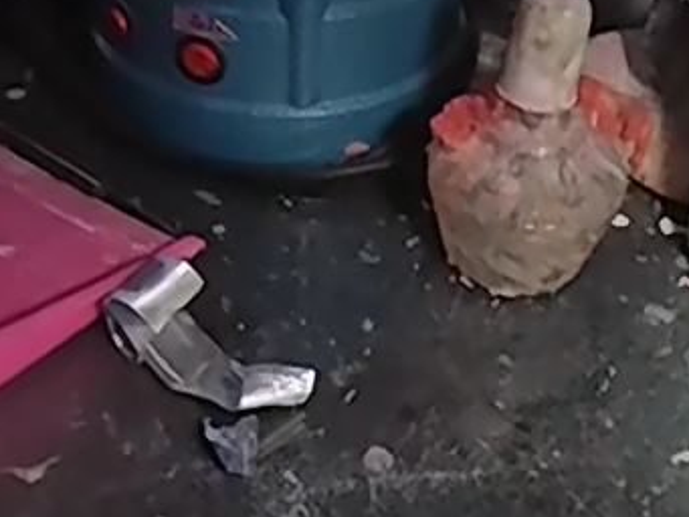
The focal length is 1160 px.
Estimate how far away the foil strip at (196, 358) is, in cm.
40.1
